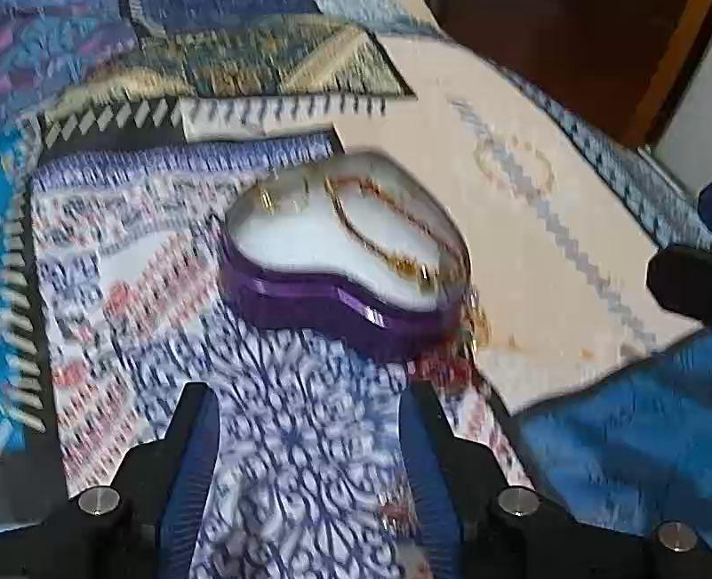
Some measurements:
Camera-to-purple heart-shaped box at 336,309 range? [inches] 8.1 inches.
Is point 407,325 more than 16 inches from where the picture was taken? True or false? False.
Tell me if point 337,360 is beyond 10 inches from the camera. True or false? False.
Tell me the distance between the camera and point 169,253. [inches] 9.0 inches.
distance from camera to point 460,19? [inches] 67.5 inches.
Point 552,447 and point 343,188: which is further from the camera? Point 343,188.
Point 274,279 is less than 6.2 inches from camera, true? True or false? False.
